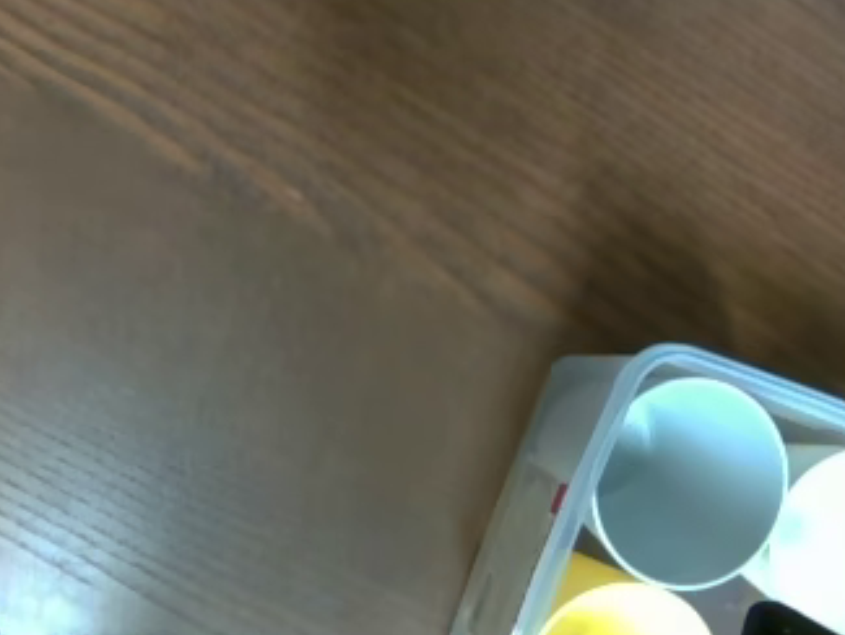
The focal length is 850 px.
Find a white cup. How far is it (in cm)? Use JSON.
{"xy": [692, 482], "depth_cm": 35.5}
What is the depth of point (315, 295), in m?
0.370
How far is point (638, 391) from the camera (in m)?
0.306
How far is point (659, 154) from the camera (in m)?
0.388
